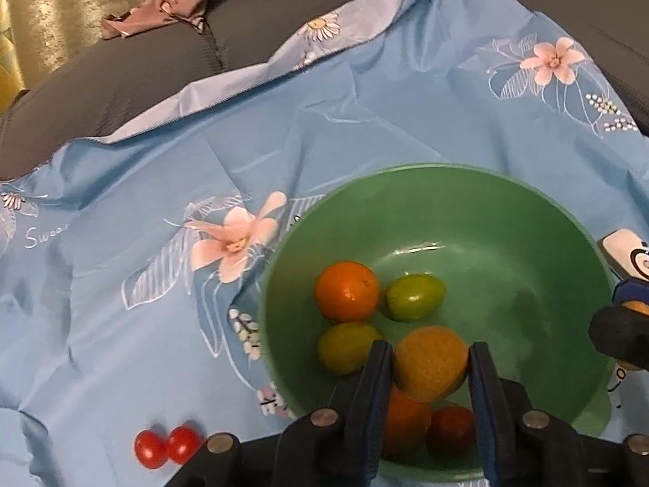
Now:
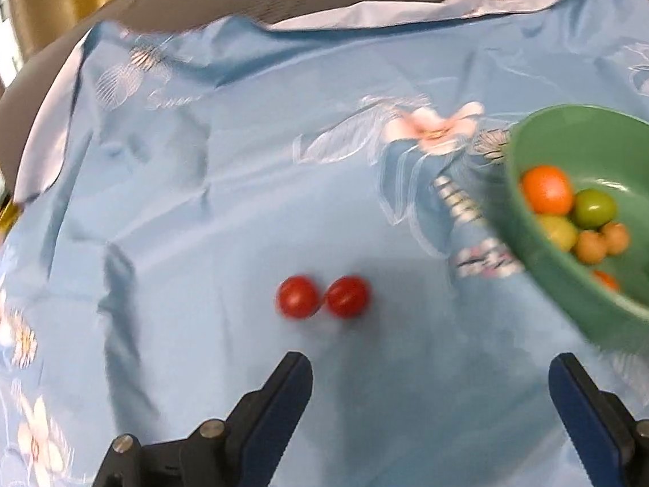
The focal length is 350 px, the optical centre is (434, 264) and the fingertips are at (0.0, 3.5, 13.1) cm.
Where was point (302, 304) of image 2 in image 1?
[154, 455]
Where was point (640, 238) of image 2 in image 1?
[476, 305]
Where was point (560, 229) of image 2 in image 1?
[358, 342]
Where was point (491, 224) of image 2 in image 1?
[287, 349]
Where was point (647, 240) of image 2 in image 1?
[486, 304]
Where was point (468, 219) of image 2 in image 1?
[256, 357]
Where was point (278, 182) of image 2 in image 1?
[121, 330]
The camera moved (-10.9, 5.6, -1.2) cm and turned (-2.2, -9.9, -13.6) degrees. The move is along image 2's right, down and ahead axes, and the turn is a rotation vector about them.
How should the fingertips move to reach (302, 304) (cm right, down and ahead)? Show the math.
Same point in image 1: (154, 455)
Lens distortion: too large to triangulate
Estimated depth ≈ 20.4 cm
Right of the camera ≈ -8.1 cm
Down from the camera ≈ 2.4 cm
Offset = (right, down, depth) − fingertips = (-8.1, 2.4, 20.4) − (0.0, 3.5, 13.1) = (-8.1, -1.1, 7.3) cm
Between the fingers? no
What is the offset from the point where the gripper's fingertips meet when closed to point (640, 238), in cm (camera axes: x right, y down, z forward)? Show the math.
Same point in image 1: (476, 305)
Lens distortion: too large to triangulate
Estimated depth ≈ 26.6 cm
Right of the camera ≈ 17.8 cm
Down from the camera ≈ -2.3 cm
Offset = (right, down, depth) − fingertips = (17.8, -2.3, 26.6) − (0.0, 3.5, 13.1) = (17.8, -5.8, 13.5) cm
Between the fingers? no
